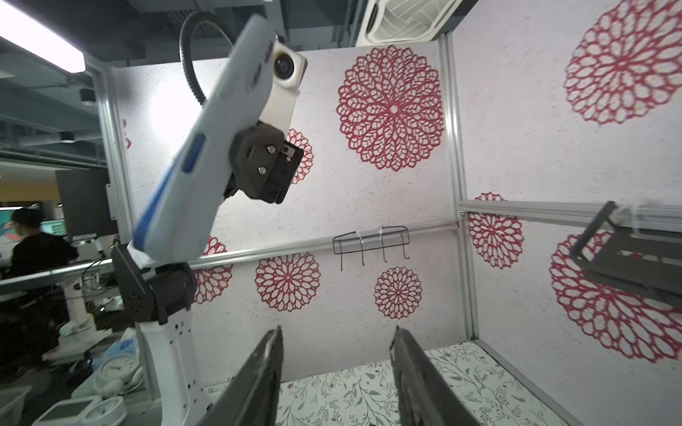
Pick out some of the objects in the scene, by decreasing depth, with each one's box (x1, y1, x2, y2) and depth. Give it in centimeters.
1. black wire hook rack: [332, 226, 410, 271]; 76.6 cm
2. black monitor: [55, 169, 118, 239]; 75.4 cm

